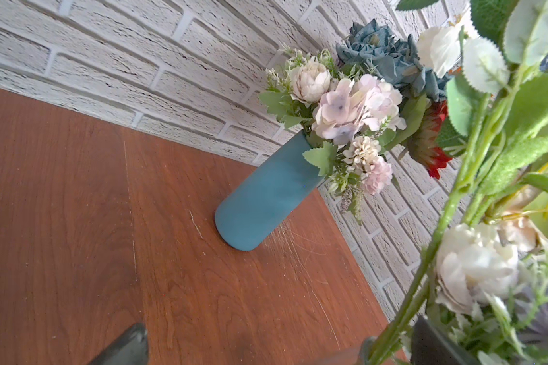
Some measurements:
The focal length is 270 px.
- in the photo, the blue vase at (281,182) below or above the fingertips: above
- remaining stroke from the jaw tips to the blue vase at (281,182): 295mm
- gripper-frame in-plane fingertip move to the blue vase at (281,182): right by 4mm, then down by 95mm
